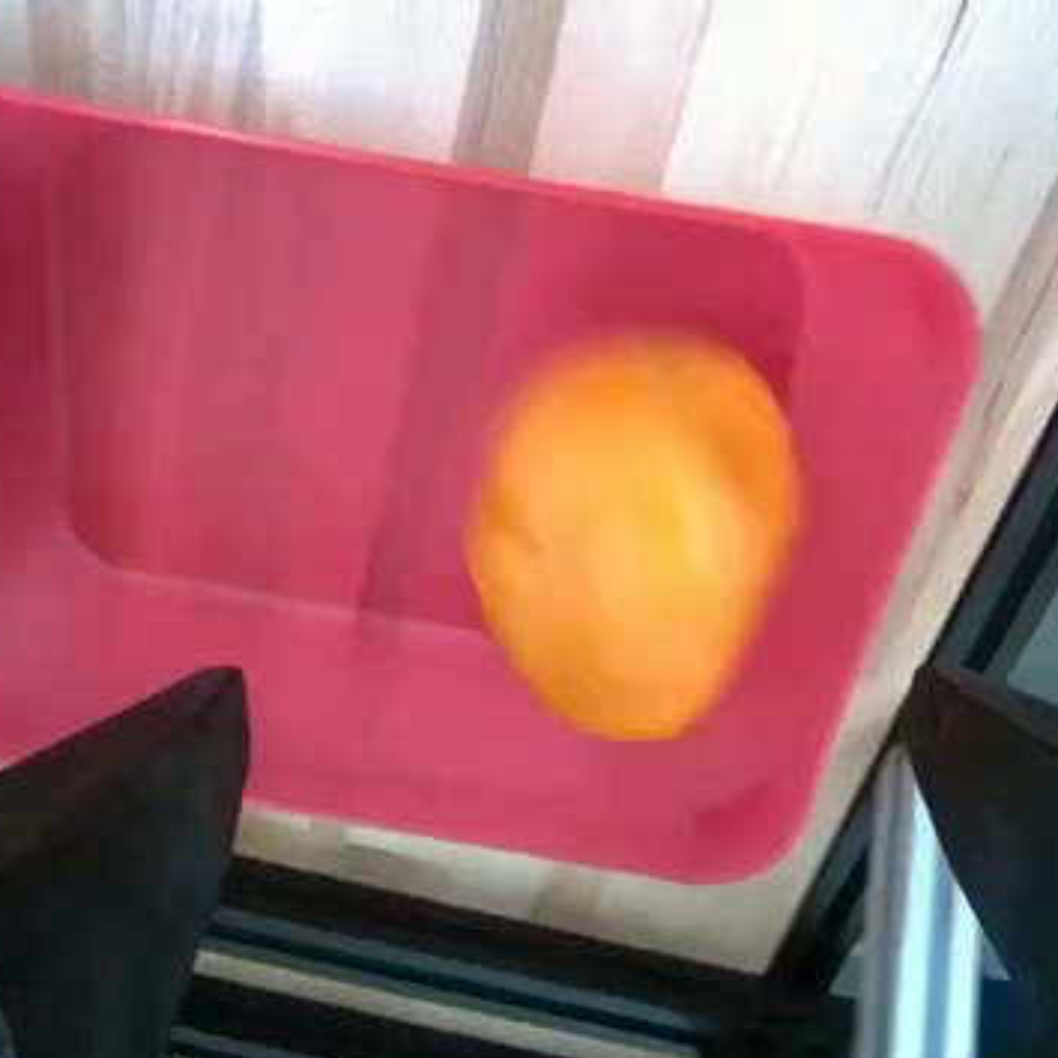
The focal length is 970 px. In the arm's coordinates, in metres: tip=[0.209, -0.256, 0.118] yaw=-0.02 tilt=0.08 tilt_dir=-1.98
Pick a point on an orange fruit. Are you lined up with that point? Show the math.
Orange fruit: at (638, 503)
Spot straight below the gripper: (561, 504)
Offset right in the image ≈ 0.013 m
Offset up in the image ≈ 0.001 m
Image right, in the arm's axes = (cos(yaw), sin(yaw)) = (cos(-0.02), sin(-0.02)) = (1.000, -0.020)
Image up, in the arm's axes = (-sin(yaw), cos(yaw)) = (0.020, 1.000)
Move = offset right × image right + offset up × image up = 0.013 × (1.000, -0.020) + 0.001 × (0.020, 1.000) = (0.013, 0.001) m
Target = tip + move = (0.209, -0.256) + (0.013, 0.001) = (0.222, -0.255) m
Distance to move = √(0.013² + 0.001²) = 0.013 m
Lined up (within 0.02 m)? 0.013 < 0.02, so yes
